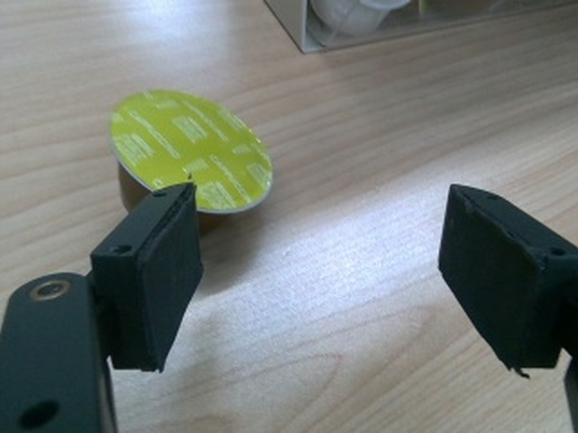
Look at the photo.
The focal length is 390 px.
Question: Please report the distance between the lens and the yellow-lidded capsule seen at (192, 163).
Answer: 5 in

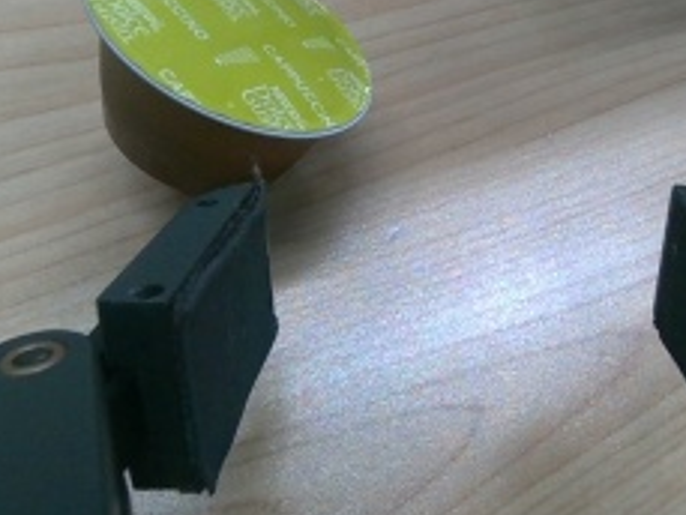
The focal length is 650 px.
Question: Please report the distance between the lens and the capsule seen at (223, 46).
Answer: 4 in

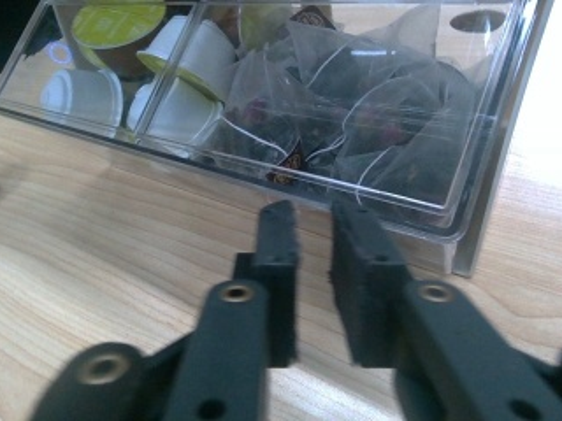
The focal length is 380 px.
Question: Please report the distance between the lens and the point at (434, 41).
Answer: 7 in

